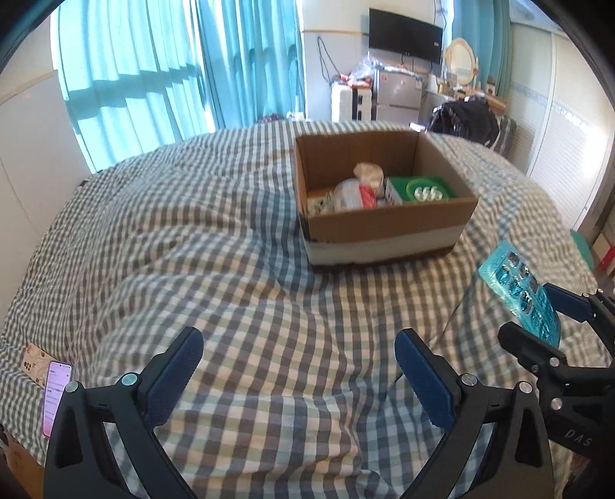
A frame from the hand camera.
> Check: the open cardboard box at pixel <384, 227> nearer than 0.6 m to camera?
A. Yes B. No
A
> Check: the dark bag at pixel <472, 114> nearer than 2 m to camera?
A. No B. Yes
B
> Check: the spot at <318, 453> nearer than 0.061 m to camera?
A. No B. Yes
A
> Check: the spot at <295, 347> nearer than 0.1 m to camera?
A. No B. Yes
A
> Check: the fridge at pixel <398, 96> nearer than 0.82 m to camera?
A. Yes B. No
B
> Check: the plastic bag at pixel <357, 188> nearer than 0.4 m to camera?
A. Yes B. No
A
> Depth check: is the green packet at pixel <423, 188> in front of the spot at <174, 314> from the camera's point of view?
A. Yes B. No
B
